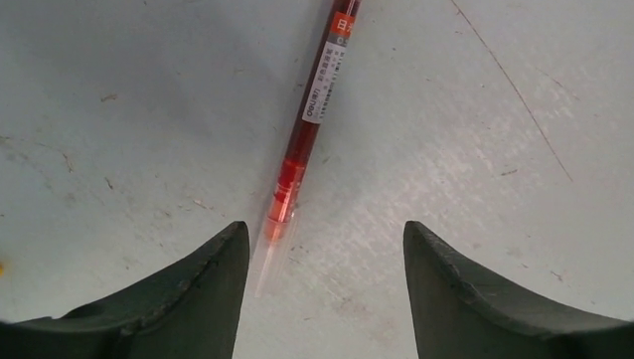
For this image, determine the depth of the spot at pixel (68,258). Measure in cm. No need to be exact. 20 centimeters.
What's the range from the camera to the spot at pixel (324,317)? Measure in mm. Approximately 206 millimeters.
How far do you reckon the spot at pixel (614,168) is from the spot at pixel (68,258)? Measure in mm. approx 244 millimeters
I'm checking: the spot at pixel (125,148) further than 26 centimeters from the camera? No.
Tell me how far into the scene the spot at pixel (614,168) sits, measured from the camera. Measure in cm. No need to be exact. Roughly 17 centimeters.
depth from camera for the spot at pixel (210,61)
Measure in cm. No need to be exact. Roughly 16 centimeters from the viewpoint.
